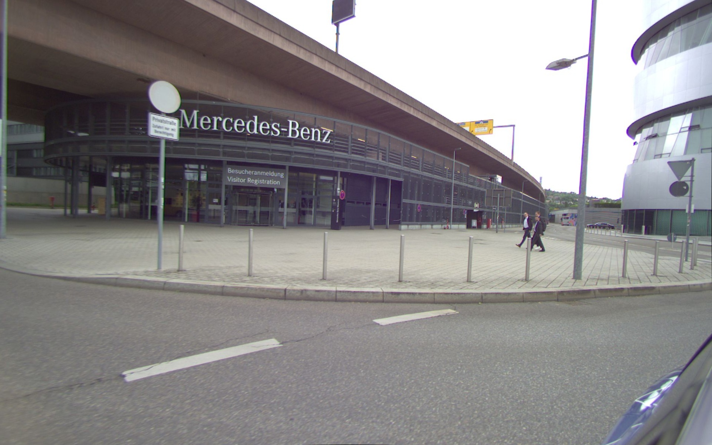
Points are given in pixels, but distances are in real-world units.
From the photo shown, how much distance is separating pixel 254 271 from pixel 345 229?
18062mm

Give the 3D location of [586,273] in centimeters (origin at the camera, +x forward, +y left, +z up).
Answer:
(912, -584, -133)

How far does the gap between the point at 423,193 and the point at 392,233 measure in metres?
9.38

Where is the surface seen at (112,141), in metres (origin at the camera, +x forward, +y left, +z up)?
(22.34, 14.48, 4.48)

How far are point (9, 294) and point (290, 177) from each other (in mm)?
21614

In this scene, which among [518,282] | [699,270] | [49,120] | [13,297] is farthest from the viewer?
[49,120]

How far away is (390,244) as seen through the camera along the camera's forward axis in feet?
51.8

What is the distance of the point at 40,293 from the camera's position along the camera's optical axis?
5.78 metres

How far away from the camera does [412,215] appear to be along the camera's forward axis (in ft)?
104

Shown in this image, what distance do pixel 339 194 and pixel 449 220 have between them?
673 inches

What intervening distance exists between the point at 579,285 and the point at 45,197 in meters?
51.1

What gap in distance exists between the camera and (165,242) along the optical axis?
526 inches

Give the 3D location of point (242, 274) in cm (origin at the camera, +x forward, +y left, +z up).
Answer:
(717, 211, -105)

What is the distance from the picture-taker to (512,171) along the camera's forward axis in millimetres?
74032

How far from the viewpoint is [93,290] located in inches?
240

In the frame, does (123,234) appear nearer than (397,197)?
Yes

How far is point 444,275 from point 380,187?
27199mm

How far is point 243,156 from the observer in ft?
72.0

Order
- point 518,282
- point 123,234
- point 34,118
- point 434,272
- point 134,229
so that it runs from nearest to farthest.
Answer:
point 518,282 → point 434,272 → point 123,234 → point 134,229 → point 34,118

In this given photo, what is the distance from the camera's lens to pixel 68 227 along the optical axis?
58.9 ft

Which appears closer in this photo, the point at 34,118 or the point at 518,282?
the point at 518,282

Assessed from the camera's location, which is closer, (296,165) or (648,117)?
(296,165)

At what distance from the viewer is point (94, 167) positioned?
125ft
